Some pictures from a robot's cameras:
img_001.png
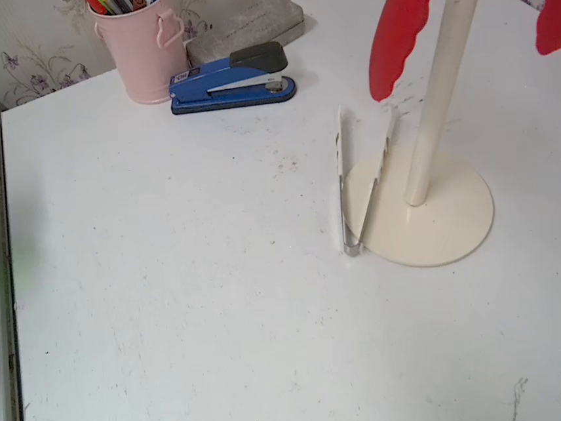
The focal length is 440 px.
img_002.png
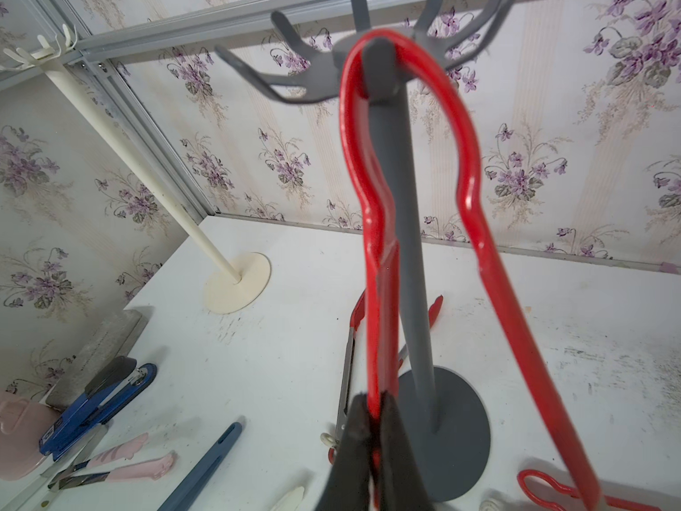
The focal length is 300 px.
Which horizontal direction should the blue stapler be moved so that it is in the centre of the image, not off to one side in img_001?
right
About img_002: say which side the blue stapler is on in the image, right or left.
left
